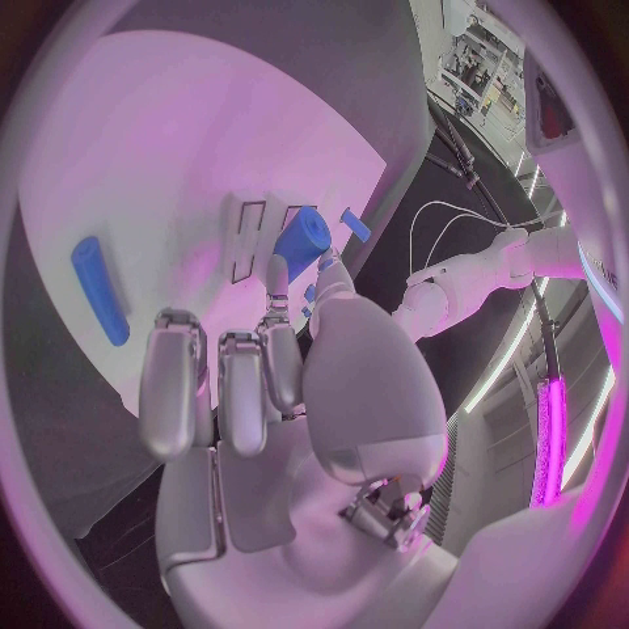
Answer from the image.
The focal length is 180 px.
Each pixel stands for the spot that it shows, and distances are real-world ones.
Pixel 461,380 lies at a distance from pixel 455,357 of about 16.5cm.
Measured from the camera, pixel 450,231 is 54.8cm away.
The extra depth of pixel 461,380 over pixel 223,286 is 66.5cm.
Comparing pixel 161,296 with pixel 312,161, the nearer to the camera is pixel 161,296.
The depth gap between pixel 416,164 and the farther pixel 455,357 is 36.7cm.
